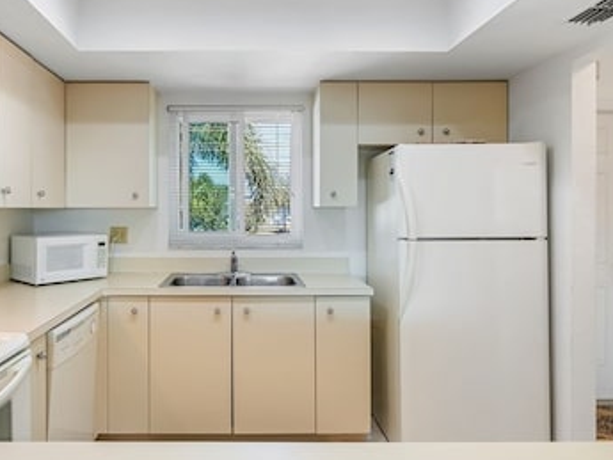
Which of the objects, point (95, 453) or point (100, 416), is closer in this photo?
point (95, 453)

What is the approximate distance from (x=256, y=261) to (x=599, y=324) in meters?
2.23

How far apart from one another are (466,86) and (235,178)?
150cm

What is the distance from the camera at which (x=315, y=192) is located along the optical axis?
2.93 m

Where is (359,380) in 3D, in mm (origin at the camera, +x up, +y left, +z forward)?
(-786, -258, 2621)

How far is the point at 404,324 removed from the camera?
2.47m

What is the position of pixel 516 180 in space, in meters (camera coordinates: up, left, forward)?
(0.25, -1.00, 2.50)

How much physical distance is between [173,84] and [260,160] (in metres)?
0.74

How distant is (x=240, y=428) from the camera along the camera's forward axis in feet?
8.37

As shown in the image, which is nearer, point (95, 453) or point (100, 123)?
point (95, 453)

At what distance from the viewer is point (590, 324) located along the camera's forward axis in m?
2.49

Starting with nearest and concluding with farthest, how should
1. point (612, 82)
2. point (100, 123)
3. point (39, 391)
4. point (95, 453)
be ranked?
point (95, 453) → point (39, 391) → point (100, 123) → point (612, 82)

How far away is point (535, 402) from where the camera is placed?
8.43 ft

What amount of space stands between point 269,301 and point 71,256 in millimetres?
1150

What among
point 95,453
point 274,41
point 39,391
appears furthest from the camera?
point 274,41

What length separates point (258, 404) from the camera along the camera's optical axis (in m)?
2.56

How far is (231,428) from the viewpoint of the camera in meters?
2.55

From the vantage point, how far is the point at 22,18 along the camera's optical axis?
1.74 metres

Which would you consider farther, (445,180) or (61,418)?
(445,180)

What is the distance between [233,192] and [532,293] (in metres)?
1.79

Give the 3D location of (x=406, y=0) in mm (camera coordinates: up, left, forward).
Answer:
(1087, -453, 2313)

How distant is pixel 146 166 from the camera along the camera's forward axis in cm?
274

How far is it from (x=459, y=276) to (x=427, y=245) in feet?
0.71
